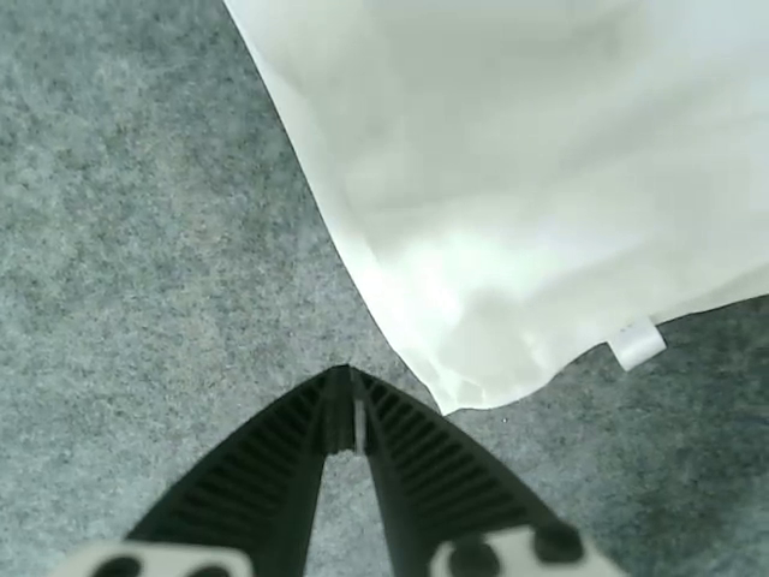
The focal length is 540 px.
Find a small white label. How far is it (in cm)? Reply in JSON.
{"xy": [637, 346], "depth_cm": 17.6}
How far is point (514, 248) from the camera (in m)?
0.160
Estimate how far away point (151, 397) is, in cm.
17.8
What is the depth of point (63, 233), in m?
0.154
